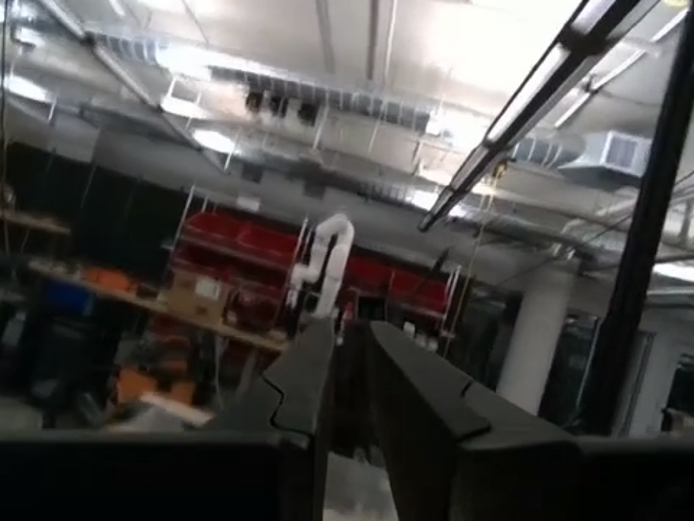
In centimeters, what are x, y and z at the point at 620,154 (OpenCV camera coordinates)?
(177.4, -69.1, 315.9)

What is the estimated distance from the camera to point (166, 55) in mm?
3689

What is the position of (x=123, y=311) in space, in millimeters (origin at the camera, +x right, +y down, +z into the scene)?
(-1536, 352, 3101)

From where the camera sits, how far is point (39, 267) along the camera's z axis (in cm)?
289.6

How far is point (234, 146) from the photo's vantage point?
4518 mm

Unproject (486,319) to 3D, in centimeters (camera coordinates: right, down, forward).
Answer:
(133.2, 56.4, 460.0)

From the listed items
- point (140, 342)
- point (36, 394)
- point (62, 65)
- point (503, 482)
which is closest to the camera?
point (503, 482)

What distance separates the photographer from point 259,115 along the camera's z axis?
438.7 centimetres

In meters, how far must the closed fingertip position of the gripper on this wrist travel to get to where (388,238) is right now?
4.516

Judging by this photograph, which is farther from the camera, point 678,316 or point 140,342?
point 678,316

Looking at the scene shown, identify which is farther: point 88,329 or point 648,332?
point 648,332

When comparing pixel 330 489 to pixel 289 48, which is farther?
pixel 289 48

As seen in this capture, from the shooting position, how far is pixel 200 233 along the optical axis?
3794 mm

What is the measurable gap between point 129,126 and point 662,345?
5.265m

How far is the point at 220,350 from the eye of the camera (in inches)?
126.48

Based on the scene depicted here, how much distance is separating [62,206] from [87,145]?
2.084ft

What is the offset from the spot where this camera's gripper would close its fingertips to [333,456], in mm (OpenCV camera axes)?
(-25, 292, 632)

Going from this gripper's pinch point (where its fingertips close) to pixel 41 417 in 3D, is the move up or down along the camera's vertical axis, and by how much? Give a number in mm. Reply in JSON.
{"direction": "down", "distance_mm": 857}

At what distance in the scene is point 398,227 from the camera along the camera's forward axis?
15.154 ft

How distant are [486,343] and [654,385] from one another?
137.5 centimetres

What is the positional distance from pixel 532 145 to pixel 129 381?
302.5 centimetres

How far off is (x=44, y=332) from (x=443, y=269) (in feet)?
10.661

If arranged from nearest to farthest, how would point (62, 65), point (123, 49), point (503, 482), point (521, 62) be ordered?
point (503, 482), point (521, 62), point (123, 49), point (62, 65)

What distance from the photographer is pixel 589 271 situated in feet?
15.103

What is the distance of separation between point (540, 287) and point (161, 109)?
157.18 inches

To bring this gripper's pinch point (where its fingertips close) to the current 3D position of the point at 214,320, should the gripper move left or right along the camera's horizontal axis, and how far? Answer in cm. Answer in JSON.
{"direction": "left", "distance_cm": 81.2}

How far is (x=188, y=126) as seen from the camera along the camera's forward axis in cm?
449.2
